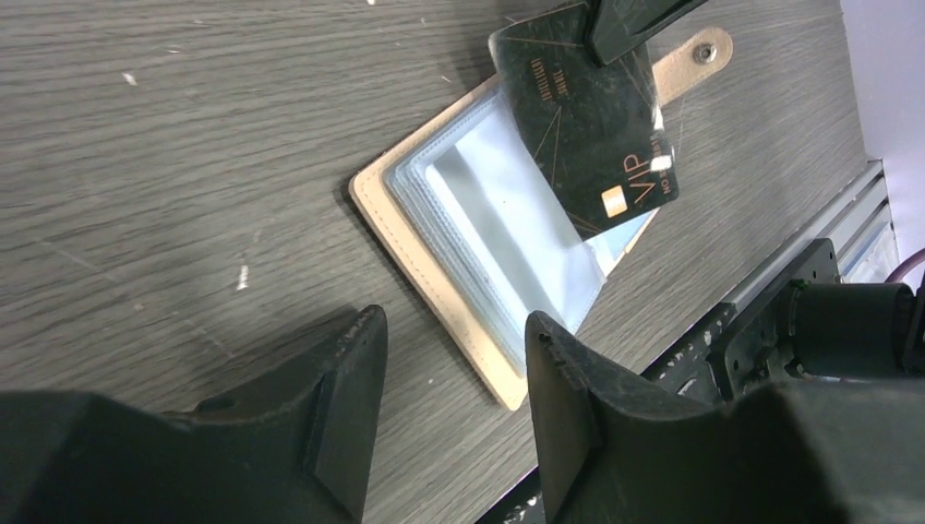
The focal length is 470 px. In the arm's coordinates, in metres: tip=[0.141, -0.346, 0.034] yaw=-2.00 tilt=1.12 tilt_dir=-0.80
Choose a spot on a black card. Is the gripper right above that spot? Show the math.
Black card: pixel (583, 104)
Going straight down, the gripper lands at: (420, 321)
Gap right in the picture ≈ 0.045 m
Gap up in the picture ≈ 0.079 m
Picture right, in the arm's axes = (cos(yaw), sin(yaw)) = (cos(-2.00), sin(-2.00)) = (-0.416, -0.909)
Picture up, in the arm's axes = (-sin(yaw), cos(yaw)) = (0.909, -0.416)
Move = gap right × picture right + gap up × picture up = 0.045 × (-0.416, -0.909) + 0.079 × (0.909, -0.416) = (0.053, -0.074) m
Goal = tip + move = (0.141, -0.346) + (0.053, -0.074) = (0.194, -0.420) m
Distance to move = √(0.053² + (-0.074)²) = 0.091 m
Lined up (within 0.02 m)? 0.091 ≥ 0.02, so no
